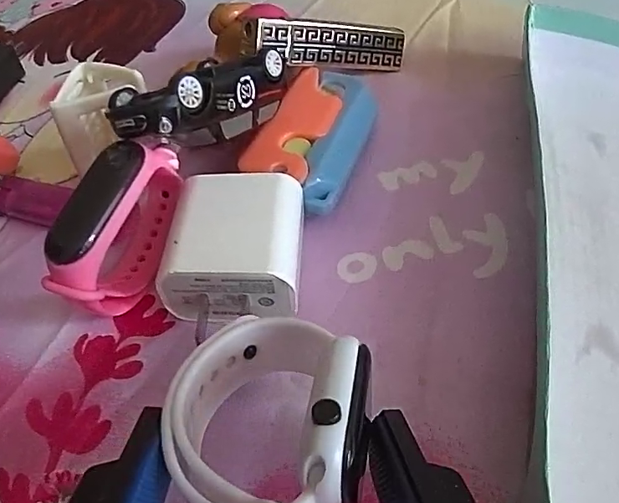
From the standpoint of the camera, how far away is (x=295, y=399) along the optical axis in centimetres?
14.4

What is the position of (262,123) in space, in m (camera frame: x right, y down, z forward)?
(-0.018, -0.049, 0.193)

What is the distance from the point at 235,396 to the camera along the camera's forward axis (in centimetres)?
14.6

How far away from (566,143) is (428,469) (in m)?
0.161

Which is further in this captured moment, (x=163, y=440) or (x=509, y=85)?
(x=509, y=85)

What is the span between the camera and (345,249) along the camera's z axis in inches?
6.93

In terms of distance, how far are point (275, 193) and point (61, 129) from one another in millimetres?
88

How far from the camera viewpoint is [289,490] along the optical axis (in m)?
0.128

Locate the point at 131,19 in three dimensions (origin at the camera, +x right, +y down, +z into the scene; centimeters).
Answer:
(-11.1, -15.2, 29.5)

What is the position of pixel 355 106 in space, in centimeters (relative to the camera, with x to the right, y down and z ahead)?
(1.9, -5.8, 19.9)

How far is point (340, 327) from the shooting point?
15.8 centimetres

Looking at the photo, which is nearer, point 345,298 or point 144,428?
point 144,428

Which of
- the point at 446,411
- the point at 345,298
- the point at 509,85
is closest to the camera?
the point at 446,411

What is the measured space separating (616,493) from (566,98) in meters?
0.172

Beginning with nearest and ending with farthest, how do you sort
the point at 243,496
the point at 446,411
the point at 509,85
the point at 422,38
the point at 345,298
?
the point at 243,496 → the point at 446,411 → the point at 345,298 → the point at 509,85 → the point at 422,38

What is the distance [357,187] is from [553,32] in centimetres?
13.4

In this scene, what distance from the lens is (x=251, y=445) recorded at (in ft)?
0.447

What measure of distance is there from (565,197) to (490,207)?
0.030m

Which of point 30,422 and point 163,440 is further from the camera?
point 30,422

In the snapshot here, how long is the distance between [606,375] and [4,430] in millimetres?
192

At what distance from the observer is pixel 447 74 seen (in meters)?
0.233

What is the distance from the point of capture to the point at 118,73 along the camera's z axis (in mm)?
180

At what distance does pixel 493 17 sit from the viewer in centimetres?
26.1
